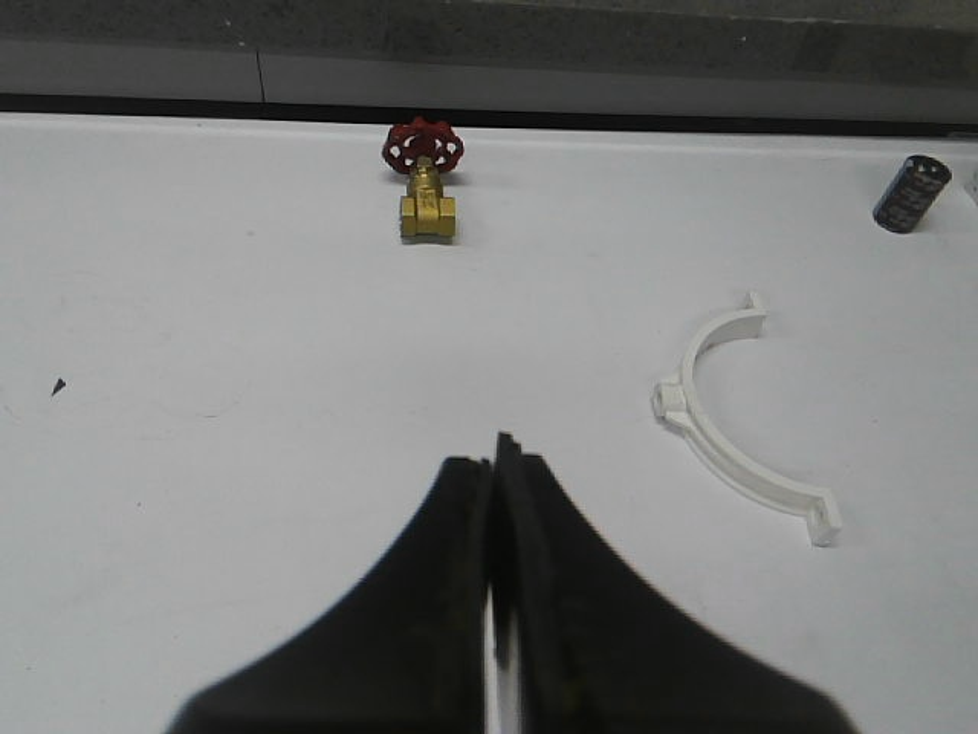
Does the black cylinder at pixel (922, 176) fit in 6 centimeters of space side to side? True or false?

True.

